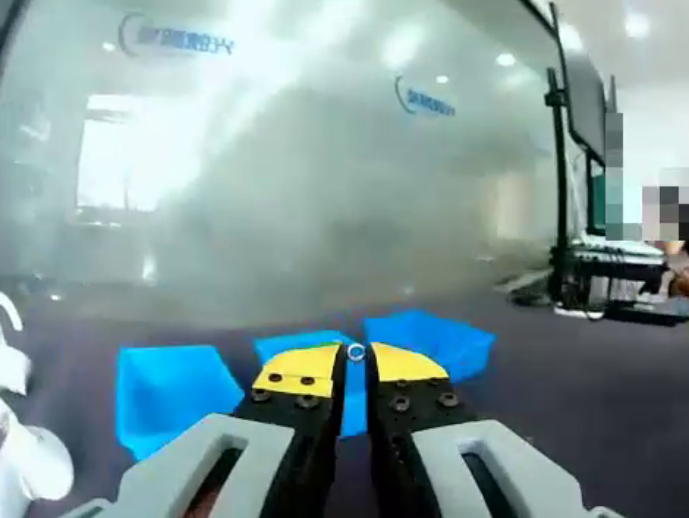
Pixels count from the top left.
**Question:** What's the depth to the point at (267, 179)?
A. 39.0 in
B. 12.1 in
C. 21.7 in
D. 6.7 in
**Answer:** C

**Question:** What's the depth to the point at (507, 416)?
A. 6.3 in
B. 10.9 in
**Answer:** B

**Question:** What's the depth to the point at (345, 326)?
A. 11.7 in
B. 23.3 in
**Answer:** B

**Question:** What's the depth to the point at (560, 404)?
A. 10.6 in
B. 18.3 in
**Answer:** A

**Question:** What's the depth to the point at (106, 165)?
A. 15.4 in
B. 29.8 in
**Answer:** A

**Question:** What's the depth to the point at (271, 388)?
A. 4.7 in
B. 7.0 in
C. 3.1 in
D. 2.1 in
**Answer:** C

